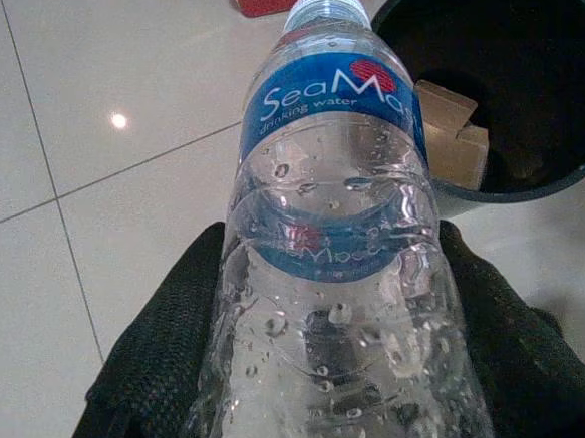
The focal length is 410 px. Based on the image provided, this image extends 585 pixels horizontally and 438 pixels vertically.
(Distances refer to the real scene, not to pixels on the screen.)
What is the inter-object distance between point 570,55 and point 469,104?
0.610 ft

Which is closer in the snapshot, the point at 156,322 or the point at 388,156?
the point at 156,322

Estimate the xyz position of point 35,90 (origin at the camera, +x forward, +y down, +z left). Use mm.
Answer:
(766, -246, 492)

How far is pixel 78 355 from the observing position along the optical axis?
2.234 ft

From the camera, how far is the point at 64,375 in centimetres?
67.8

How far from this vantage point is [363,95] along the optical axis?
0.305 ft

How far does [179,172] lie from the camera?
71.0 cm

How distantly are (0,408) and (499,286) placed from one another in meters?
0.867

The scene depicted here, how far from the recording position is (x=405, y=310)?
0.234 ft

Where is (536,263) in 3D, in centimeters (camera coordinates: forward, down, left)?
(62.2, 6.7, -37.2)

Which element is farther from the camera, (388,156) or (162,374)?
(388,156)

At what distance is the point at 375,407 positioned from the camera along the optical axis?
65mm

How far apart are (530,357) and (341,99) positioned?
0.201ft

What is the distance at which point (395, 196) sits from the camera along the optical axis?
0.277 feet

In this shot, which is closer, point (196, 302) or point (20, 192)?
point (196, 302)

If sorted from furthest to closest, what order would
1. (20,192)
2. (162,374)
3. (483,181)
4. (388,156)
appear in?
(20,192) → (483,181) → (388,156) → (162,374)

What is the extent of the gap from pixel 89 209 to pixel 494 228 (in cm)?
68.2

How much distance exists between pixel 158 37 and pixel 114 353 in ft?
2.646

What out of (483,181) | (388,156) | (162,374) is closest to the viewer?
(162,374)

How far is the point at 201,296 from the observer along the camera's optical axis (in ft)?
0.239

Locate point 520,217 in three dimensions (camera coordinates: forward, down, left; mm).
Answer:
(633, -2, -355)

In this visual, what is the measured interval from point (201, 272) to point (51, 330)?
754mm

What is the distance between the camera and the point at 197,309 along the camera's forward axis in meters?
0.070
